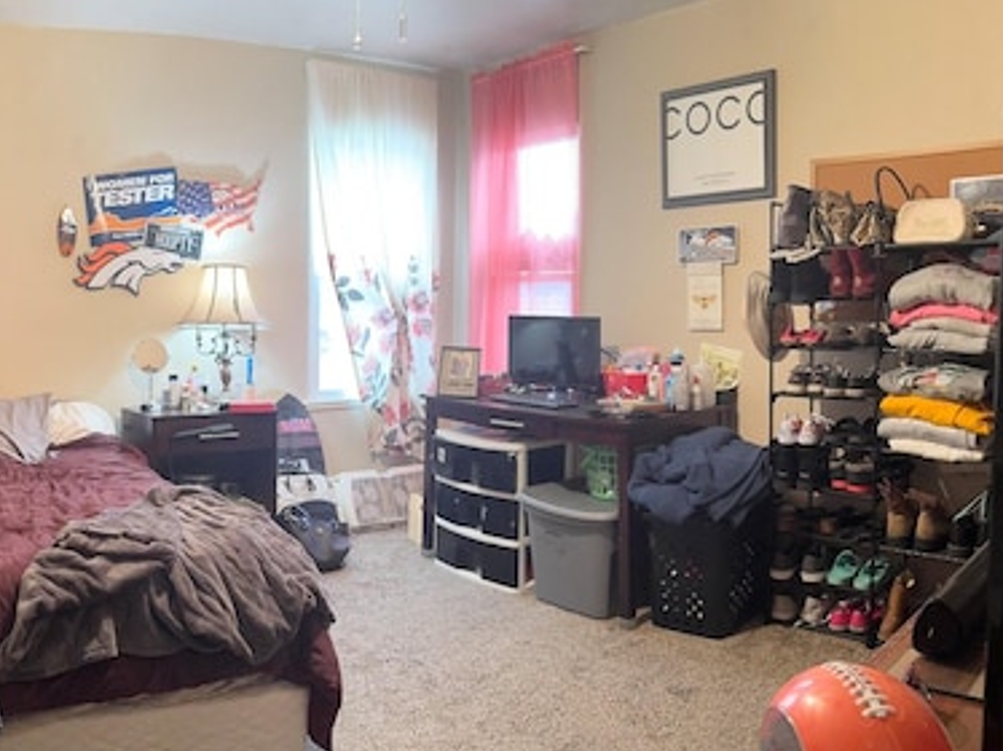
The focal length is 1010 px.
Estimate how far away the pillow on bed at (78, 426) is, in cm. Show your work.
Edges: (48, 432), (115, 419)
Actual size across the view ≈ 30.0 cm
Size in pixels = √((115 − 48)² + (432 − 419)²) = 68 px
Distance from the camera = focal length × actual size ÷ size in pixels = 1010 × 30.0 ÷ 68 = 445.6 cm
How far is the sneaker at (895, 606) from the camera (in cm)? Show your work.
Edges: (907, 569), (885, 641)
Actual size across the view ≈ 24.7 cm
Size in pixels = √((907 − 885)² + (641 − 569)²) = 75 px
Distance from the camera = focal length × actual size ÷ size in pixels = 1010 × 24.7 ÷ 75 = 332.6 cm
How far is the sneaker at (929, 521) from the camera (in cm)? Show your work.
Edges: (933, 495), (929, 550)
Actual size across the view ≈ 17.9 cm
Size in pixels = √((933 − 929)² + (550 − 495)²) = 55 px
Distance from the camera = focal length × actual size ÷ size in pixels = 1010 × 17.9 ÷ 55 = 328.7 cm
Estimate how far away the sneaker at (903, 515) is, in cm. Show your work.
Edges: (902, 485), (901, 547)
Actual size across the view ≈ 20.6 cm
Size in pixels = √((902 − 901)² + (547 − 485)²) = 62 px
Distance from the camera = focal length × actual size ÷ size in pixels = 1010 × 20.6 ÷ 62 = 335.6 cm
